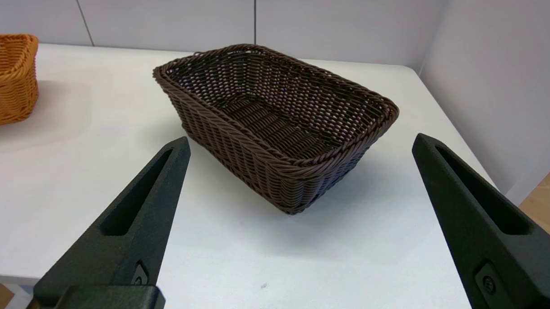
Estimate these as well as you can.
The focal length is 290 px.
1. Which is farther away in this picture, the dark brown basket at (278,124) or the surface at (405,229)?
The dark brown basket at (278,124) is the more distant one.
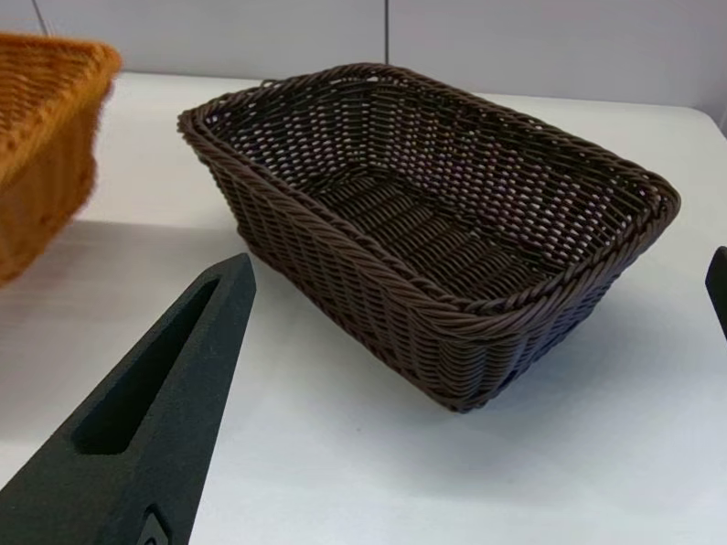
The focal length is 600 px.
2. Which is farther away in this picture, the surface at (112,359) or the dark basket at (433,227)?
The dark basket at (433,227) is the more distant one.
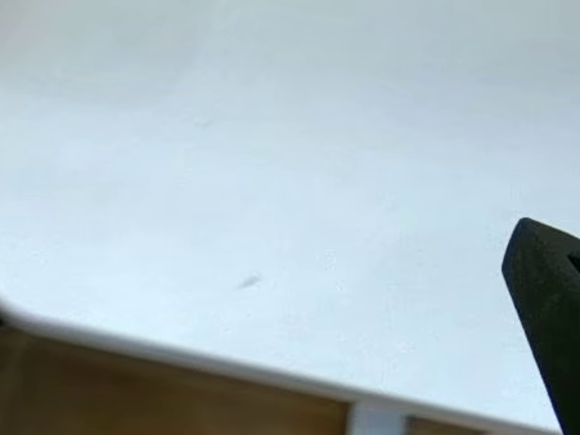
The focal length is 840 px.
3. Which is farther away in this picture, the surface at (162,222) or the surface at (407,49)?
The surface at (407,49) is the more distant one.
